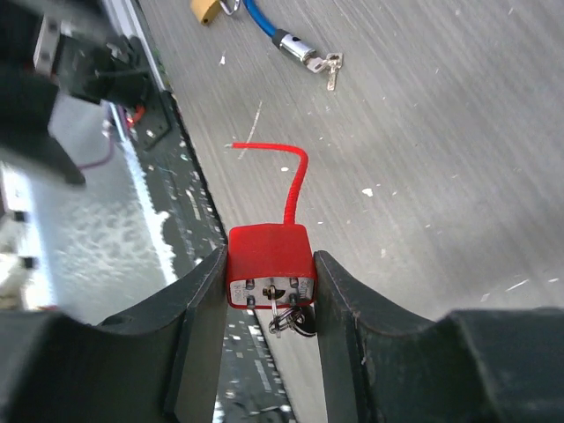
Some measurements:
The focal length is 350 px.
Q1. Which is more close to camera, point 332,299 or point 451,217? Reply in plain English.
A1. Point 332,299, I think.

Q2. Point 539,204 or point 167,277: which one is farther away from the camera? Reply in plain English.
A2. It would be point 167,277.

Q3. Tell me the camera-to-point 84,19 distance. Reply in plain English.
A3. Somewhere near 17.0 cm.

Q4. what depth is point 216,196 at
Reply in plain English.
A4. Point 216,196 sits about 47.4 cm away.

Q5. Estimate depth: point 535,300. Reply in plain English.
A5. The depth is 28.1 cm.

